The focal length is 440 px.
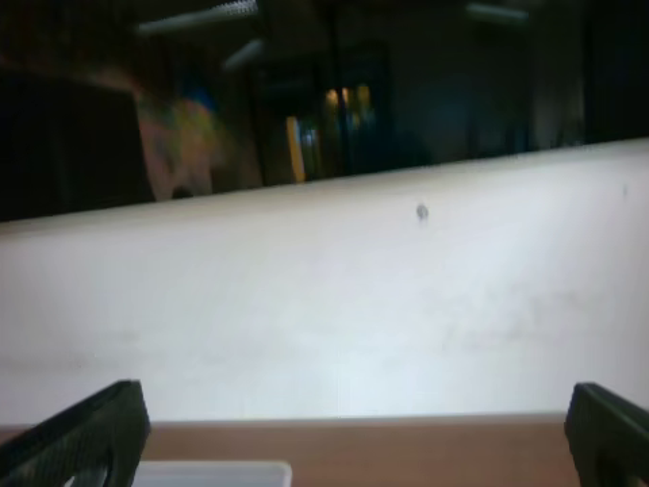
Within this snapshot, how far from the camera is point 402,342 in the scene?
691mm

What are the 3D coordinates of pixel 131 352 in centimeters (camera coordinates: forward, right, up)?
(80.9, -34.5, -19.6)

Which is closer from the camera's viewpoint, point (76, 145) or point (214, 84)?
point (214, 84)

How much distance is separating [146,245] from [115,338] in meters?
0.190

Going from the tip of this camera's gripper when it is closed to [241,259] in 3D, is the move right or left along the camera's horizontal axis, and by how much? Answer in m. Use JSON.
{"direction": "left", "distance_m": 0.141}

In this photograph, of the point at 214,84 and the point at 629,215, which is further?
the point at 214,84

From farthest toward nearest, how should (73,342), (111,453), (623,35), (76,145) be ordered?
(73,342) → (76,145) → (623,35) → (111,453)

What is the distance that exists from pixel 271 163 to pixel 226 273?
7.79 inches

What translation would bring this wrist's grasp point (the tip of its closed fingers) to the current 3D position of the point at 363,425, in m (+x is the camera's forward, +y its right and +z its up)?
(0.623, 0.058, -0.264)

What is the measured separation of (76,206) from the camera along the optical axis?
0.791 metres

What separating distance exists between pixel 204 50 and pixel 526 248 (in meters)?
0.575

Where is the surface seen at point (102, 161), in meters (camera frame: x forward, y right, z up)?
(0.765, -0.376, 0.139)

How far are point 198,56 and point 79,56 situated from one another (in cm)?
20.8

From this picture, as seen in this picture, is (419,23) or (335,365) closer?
(419,23)

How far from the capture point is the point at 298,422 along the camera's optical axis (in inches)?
29.78

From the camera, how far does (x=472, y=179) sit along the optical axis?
618 millimetres

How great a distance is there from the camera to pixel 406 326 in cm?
68.5

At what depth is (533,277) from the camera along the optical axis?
62.5 centimetres

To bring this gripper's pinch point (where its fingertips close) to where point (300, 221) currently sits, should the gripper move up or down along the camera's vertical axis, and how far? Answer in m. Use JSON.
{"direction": "up", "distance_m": 0.070}

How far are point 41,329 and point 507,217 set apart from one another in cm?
84.4

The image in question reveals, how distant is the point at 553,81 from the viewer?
0.587 meters

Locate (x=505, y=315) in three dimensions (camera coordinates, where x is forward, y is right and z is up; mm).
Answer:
(645, 272, -109)

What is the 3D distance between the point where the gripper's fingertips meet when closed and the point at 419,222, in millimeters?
574

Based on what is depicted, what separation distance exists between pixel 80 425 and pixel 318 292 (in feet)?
2.086

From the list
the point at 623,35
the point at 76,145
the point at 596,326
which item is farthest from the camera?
the point at 76,145

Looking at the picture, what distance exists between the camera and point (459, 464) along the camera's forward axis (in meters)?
0.592

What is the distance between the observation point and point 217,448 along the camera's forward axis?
28.24 inches
